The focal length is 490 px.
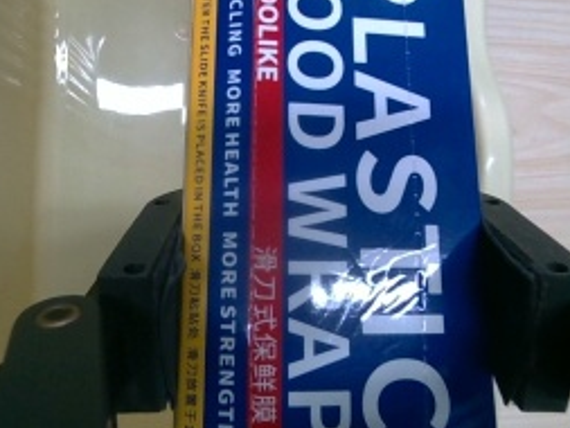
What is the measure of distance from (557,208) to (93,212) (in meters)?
0.280

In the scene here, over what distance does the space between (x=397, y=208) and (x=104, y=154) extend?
0.201 m

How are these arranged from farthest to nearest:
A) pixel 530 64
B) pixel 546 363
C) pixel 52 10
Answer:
1. pixel 530 64
2. pixel 52 10
3. pixel 546 363

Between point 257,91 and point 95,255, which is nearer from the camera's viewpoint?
point 257,91

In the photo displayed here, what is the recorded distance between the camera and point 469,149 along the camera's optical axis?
0.095m

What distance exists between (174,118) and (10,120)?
0.081 metres

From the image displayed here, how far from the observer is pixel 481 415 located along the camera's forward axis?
86 mm

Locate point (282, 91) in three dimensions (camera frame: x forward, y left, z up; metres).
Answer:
(0.093, 0.000, 0.023)

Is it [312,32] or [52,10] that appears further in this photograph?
[52,10]

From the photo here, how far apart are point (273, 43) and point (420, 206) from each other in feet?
0.137

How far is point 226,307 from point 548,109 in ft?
0.958

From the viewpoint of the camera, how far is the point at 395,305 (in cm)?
8.8

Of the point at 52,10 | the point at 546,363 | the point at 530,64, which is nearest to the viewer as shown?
the point at 546,363

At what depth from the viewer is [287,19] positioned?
0.095 meters

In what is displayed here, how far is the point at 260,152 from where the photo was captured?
0.090m

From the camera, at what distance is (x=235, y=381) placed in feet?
0.270

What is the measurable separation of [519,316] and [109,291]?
0.063 metres

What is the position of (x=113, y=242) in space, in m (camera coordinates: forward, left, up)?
(0.260, 0.092, -0.015)

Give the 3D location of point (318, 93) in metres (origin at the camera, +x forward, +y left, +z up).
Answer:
(0.093, -0.006, 0.023)

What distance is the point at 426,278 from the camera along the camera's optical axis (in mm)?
89

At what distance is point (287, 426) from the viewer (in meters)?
0.082

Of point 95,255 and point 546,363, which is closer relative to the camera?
point 546,363

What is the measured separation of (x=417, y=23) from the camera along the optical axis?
0.330 ft
